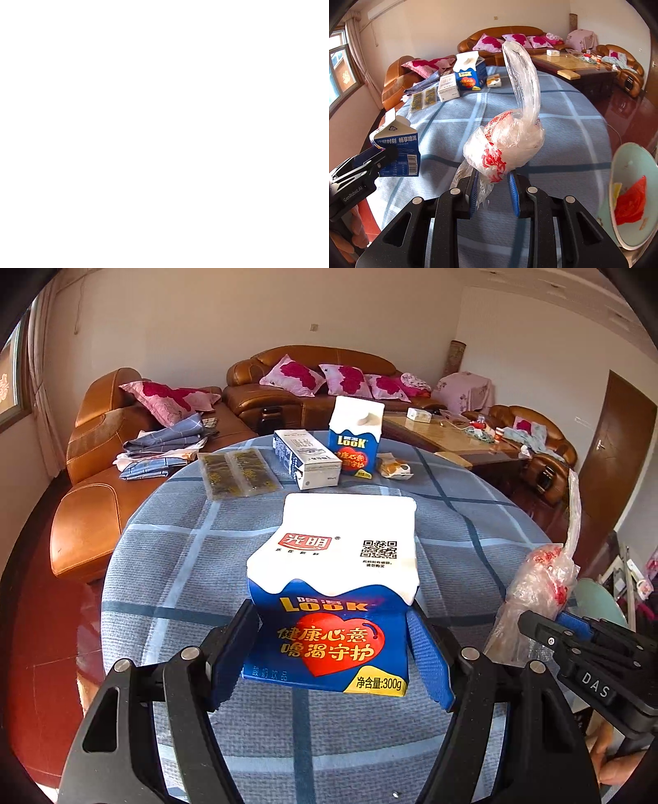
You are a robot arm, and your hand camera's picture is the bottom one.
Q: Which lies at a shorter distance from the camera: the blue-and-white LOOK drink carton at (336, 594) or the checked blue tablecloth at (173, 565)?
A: blue-and-white LOOK drink carton
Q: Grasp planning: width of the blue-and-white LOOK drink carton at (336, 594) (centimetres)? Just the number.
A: 7.0
